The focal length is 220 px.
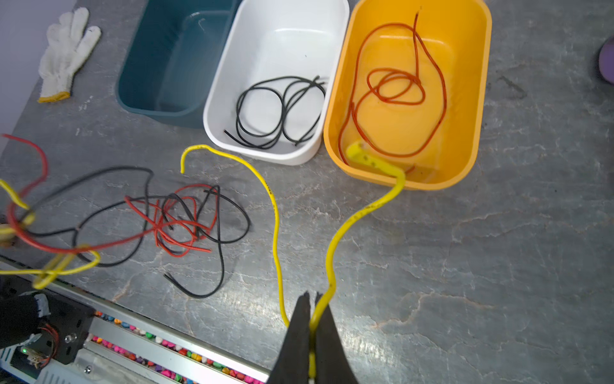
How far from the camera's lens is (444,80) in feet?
1.01

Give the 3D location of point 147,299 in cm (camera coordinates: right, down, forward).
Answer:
(-24.1, 15.9, 31.6)

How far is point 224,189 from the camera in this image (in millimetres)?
332

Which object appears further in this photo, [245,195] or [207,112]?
[245,195]

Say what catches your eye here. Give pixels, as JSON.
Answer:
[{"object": "separate yellow cable", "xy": [333, 242]}]

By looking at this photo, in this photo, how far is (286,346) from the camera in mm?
67

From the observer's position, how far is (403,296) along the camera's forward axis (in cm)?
26.4

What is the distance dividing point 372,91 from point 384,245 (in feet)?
0.68

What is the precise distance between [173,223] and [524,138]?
504 mm

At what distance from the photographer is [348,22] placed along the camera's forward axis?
0.28 metres

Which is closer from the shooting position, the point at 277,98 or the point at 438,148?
the point at 438,148

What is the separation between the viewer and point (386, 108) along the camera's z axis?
313mm

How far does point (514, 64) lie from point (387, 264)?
1.038ft

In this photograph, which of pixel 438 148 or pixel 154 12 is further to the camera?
pixel 154 12

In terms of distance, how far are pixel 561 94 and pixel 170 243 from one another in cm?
57.7

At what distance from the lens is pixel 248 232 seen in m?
0.31

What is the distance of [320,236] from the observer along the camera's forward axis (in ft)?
0.96

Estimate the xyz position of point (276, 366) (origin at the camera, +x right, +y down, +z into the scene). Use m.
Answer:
(-0.010, 0.048, 0.061)
